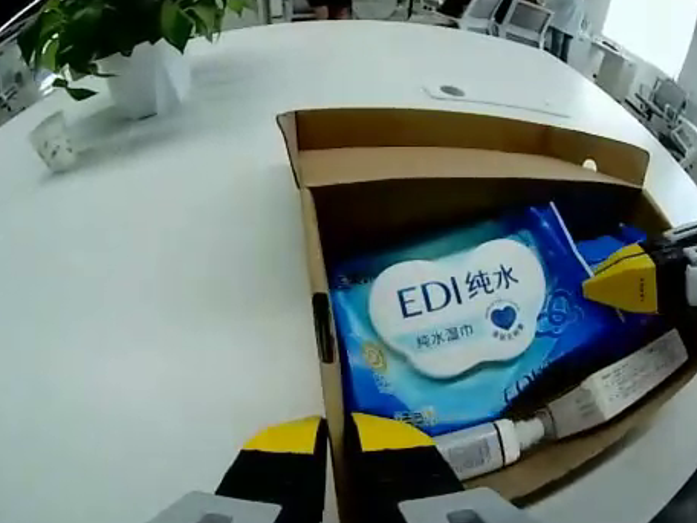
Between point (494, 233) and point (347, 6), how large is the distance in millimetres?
2863

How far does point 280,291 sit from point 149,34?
0.39 meters

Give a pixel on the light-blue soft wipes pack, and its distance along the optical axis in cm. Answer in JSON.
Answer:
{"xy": [466, 311], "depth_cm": 17.4}

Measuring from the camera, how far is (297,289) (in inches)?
9.05

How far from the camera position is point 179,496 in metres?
0.14

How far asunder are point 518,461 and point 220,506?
15.7 centimetres

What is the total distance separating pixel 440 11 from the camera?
1.98m

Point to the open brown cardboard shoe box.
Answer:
(451, 162)

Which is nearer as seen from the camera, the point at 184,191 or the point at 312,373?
the point at 312,373

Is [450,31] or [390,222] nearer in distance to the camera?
[390,222]

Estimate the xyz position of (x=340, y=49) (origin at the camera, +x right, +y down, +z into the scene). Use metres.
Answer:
(-0.014, -0.440, 0.568)

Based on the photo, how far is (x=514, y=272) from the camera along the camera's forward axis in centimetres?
17.6

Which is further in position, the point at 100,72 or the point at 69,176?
the point at 69,176

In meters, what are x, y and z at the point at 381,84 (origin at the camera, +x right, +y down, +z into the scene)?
(0.052, -0.274, 0.448)

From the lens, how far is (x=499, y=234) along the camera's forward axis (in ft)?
0.62

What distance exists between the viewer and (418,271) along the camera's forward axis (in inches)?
7.40

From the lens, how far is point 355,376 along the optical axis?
0.16 metres

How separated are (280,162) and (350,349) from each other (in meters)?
0.22

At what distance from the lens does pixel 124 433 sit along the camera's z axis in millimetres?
157
